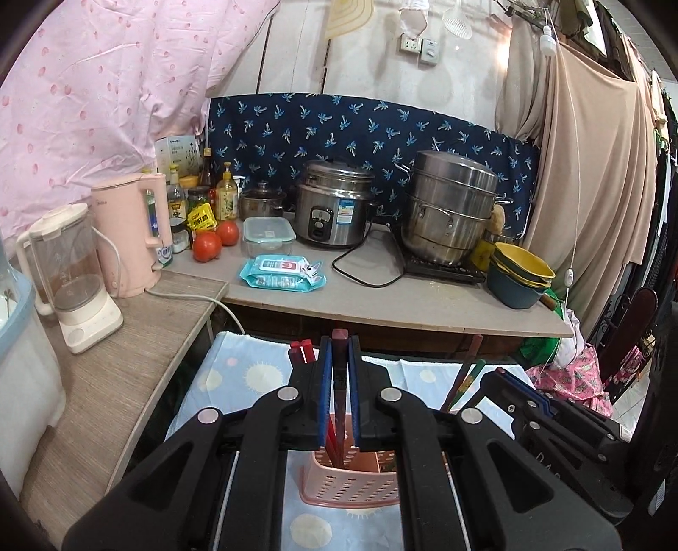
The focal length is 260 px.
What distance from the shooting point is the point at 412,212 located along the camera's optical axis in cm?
75.2

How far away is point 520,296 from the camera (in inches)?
25.67

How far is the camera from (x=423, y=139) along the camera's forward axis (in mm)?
888

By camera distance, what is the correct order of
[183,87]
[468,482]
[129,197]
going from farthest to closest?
[183,87] → [129,197] → [468,482]

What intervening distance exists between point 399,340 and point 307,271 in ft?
1.004

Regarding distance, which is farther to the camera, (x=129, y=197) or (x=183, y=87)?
(x=183, y=87)

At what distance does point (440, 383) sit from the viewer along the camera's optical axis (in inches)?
17.37

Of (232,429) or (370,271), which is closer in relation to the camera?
(232,429)

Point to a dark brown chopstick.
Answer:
[340, 373]

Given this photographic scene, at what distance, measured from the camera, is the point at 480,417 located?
2.33 inches

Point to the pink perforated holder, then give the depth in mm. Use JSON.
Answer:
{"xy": [352, 479], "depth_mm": 180}

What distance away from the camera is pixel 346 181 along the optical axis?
29.07 inches

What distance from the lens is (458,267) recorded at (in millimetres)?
762

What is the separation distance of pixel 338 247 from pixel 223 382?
56.6 centimetres

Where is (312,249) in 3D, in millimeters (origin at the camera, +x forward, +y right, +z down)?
(813, -83, -78)

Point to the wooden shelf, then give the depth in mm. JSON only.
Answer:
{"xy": [127, 339], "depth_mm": 336}

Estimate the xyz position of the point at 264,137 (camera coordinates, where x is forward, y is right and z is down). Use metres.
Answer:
(0.923, -0.305, -0.555)

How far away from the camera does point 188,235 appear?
0.673m

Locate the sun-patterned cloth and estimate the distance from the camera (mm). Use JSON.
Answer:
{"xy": [237, 373], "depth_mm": 387}

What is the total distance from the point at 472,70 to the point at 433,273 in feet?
3.256

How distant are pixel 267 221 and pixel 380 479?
762mm
